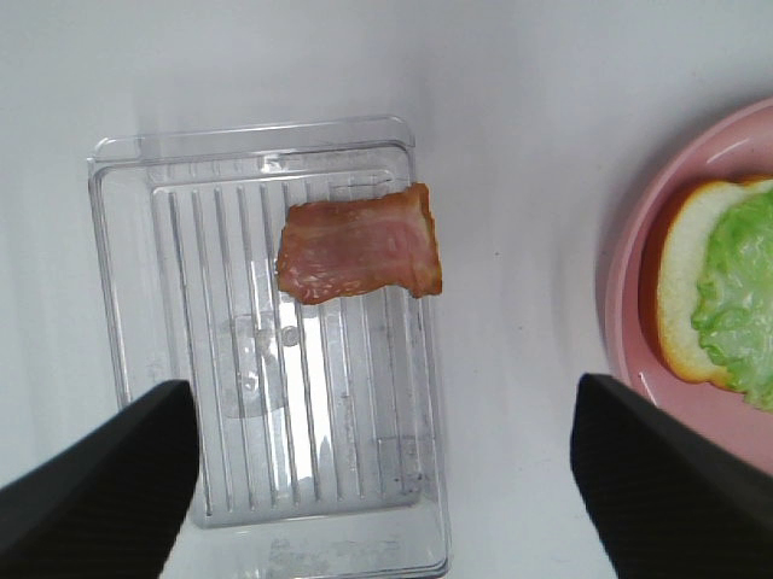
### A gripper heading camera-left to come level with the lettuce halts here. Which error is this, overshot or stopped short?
overshot

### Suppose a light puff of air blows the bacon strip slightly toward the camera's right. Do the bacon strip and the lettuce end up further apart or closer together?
closer together

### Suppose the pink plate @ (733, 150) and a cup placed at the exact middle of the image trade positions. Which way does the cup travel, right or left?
right

